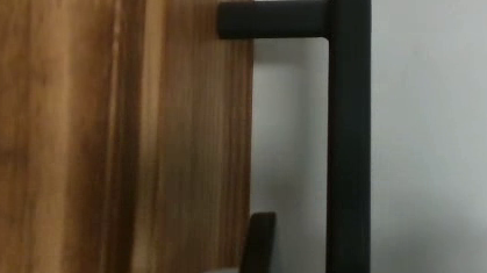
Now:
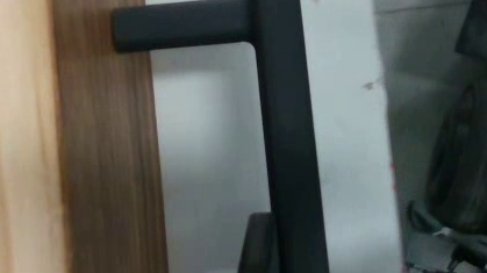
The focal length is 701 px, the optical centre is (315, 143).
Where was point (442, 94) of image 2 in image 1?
out of view
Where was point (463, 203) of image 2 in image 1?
out of view
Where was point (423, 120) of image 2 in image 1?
out of view
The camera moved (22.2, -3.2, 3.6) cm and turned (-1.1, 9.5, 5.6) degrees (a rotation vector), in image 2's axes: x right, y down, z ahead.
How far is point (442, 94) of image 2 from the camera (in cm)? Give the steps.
In image 1: out of view, so can't triangulate
Depth ≈ 76.7 cm
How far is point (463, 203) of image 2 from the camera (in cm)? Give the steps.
In image 1: out of view, so can't triangulate
Depth ≈ 67.5 cm
